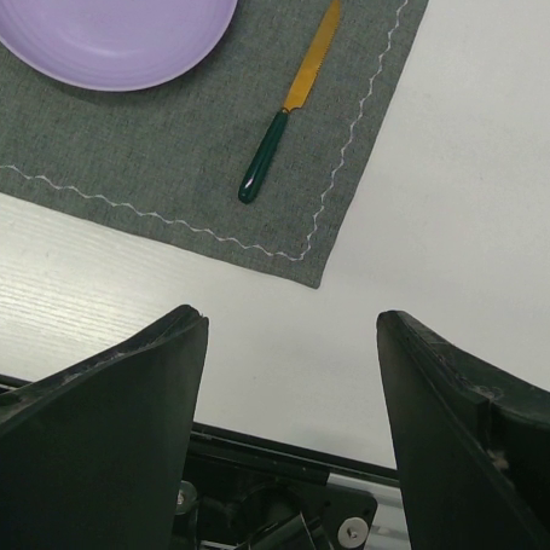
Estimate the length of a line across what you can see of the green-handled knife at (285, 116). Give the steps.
True size ≈ 19.1 cm
Endpoints: (243, 202), (340, 7)
Size in the image = √((340 - 243)² + (202 - 7)²) = 218 px
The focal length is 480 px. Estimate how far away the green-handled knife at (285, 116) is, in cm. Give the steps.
Depth = focal length · true size / size in the image = 480 · 19.1 / 218 = 42.1 cm
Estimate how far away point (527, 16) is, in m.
0.451
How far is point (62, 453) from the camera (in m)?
0.061
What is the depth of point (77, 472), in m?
0.066
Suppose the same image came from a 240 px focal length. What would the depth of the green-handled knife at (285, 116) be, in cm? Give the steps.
Depth = focal length · true size / size in the image = 240 · 19.1 / 218 = 21.0 cm
